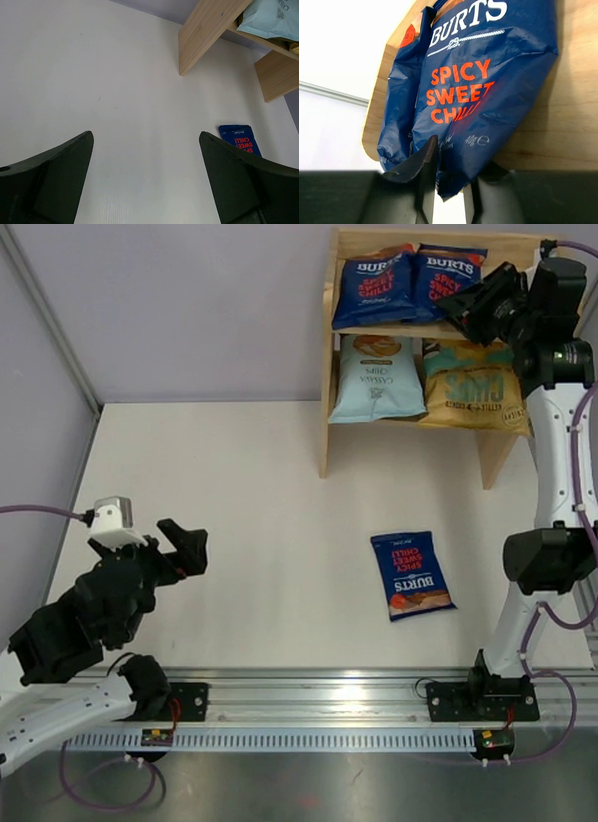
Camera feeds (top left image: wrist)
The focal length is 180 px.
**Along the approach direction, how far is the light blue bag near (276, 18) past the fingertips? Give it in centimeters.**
Around 34.0 cm forward.

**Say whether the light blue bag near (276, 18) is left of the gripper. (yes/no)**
no

